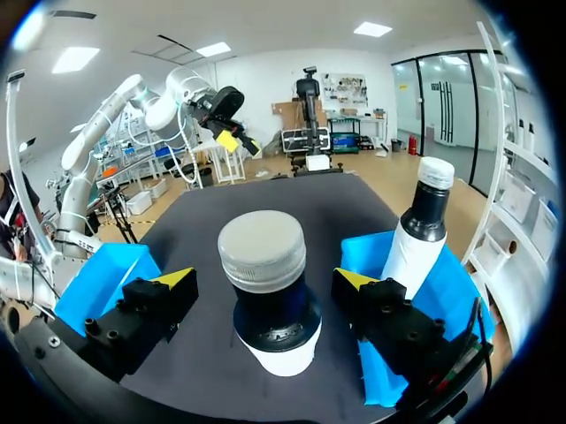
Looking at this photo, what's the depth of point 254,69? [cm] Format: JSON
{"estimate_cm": 332}

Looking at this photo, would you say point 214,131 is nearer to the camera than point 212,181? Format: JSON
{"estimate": true}

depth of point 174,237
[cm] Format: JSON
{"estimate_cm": 43}

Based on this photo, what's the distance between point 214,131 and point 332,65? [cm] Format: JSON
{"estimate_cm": 447}

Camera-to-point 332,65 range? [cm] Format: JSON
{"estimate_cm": 321}

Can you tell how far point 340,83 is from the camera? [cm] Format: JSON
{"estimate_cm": 342}

